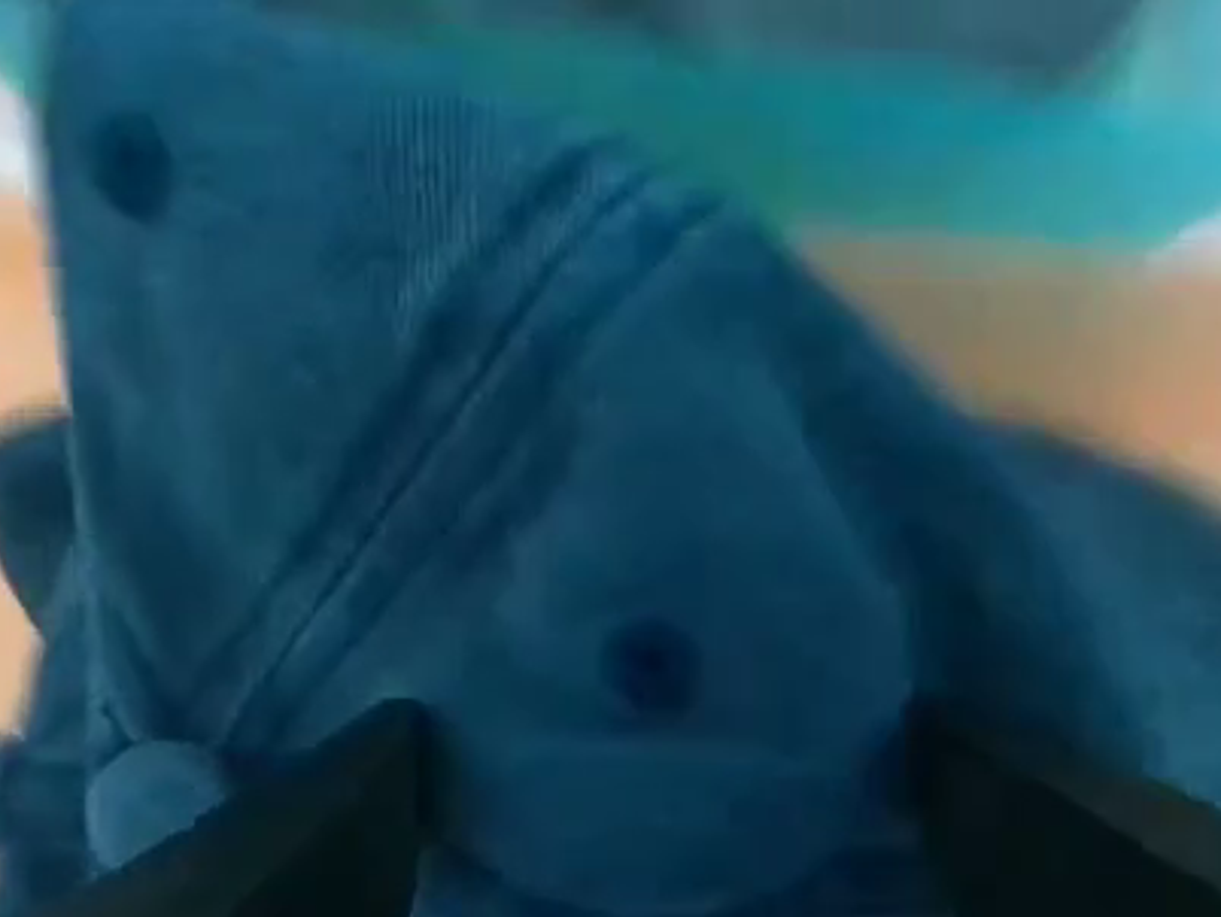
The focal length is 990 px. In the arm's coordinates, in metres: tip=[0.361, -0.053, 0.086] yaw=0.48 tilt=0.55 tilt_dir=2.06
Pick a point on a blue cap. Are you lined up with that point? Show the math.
Blue cap: pixel (590, 548)
Where the gripper would land: (657, 728)
Error right in the image ≈ -0.008 m
Error up in the image ≈ 0.018 m
Image right, in the arm's axes = (cos(yaw), sin(yaw)) = (cos(0.48), sin(0.48)) = (0.887, 0.462)
Image up, in the arm's axes = (-sin(yaw), cos(yaw)) = (-0.462, 0.887)
Move = error right × image right + error up × image up = -0.008 × (0.887, 0.462) + 0.018 × (-0.462, 0.887) = (-0.015, 0.012) m
Target = tip + move = (0.361, -0.053) + (-0.015, 0.012) = (0.346, -0.041) m
Length of the move = √((-0.015)² + 0.012²) = 0.019 m
Lined up (within 0.02 m)? 0.019 < 0.02, so yes
